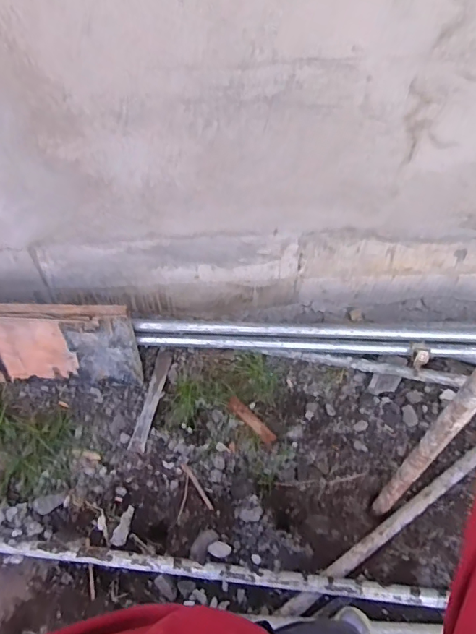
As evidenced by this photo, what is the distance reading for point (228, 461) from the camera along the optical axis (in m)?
1.79

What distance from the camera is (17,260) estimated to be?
69.14 inches

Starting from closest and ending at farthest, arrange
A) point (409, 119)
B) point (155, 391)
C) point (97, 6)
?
point (97, 6) < point (409, 119) < point (155, 391)

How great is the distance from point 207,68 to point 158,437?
1230 millimetres

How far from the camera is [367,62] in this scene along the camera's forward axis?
128.5cm

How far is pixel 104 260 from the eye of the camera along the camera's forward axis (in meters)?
1.80

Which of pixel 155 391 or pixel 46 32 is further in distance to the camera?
pixel 155 391

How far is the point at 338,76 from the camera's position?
4.300 feet

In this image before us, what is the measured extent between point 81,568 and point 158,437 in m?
0.51

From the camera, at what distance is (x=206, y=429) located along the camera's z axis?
1847 millimetres

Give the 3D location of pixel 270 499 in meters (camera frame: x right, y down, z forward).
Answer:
(0.115, 0.655, 1.711)

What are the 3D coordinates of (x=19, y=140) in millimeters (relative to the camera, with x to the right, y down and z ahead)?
(-616, -495, 1383)

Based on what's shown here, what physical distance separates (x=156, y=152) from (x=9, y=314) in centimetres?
78.5

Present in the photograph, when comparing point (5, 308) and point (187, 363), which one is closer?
point (5, 308)

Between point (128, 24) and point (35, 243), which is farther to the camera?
point (35, 243)

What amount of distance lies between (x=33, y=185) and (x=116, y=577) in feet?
4.19

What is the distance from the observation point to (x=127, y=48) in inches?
48.48

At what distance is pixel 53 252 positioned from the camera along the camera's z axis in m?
1.76

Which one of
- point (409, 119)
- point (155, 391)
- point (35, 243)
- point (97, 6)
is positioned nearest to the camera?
point (97, 6)

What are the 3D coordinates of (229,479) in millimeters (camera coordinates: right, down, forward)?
(-30, 588, 1725)

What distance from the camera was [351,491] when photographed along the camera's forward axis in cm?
167.8

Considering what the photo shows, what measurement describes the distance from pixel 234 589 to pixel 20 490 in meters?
0.84

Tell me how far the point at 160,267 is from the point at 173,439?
25.61 inches
